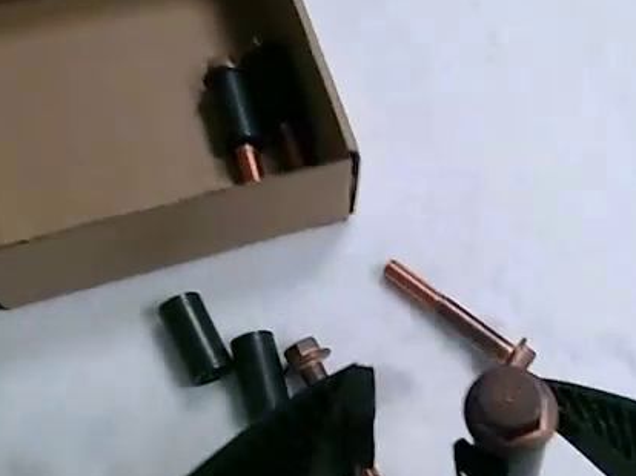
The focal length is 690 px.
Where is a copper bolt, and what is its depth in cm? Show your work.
Location: (504, 349)
Edges: (385, 272), (532, 362)
Apparent size = sqrt((532 - 385)**2 + (362 - 272)**2) = 172 px
True size ~ 7.3 cm
Depth = focal length * true size / apparent size = 690 * 7.3 / 172 = 29.3 cm
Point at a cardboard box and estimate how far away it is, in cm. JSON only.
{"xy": [69, 34], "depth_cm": 32.6}
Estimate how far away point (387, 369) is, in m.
0.293
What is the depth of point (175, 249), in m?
0.282
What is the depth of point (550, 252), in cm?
32.4
